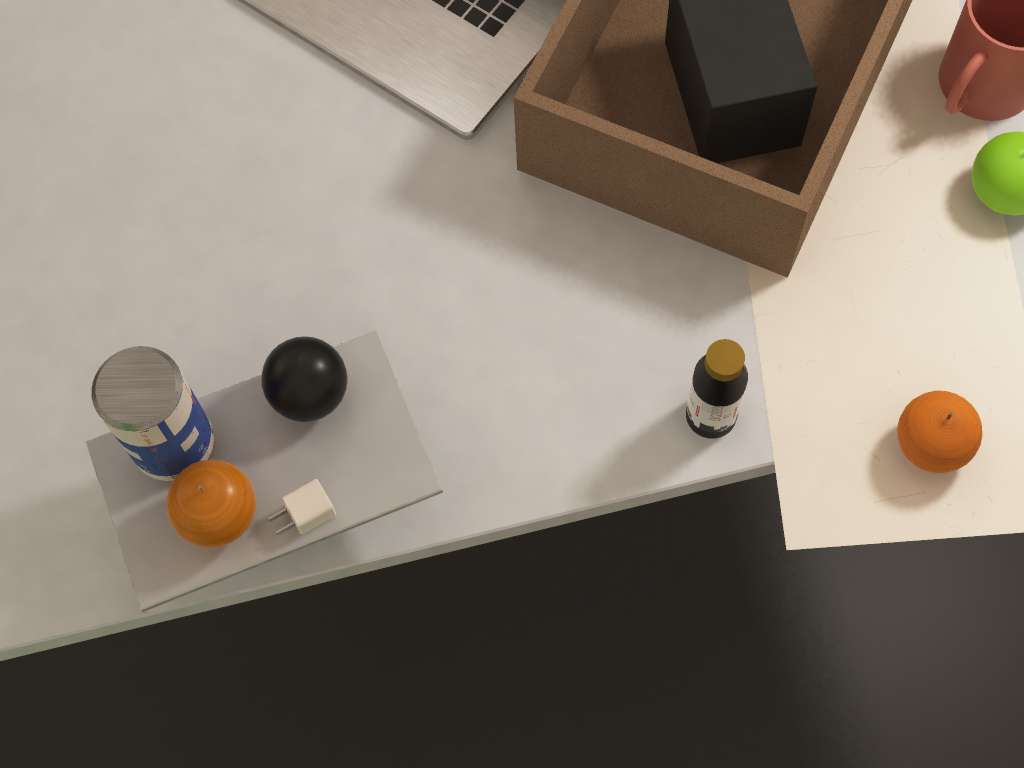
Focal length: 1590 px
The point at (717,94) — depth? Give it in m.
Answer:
1.33
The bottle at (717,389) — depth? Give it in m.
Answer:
1.24
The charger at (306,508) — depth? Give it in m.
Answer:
1.21
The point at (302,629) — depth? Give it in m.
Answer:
2.01
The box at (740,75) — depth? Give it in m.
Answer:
1.34
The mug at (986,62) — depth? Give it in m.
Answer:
1.36
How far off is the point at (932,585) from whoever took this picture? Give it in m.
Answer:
2.00
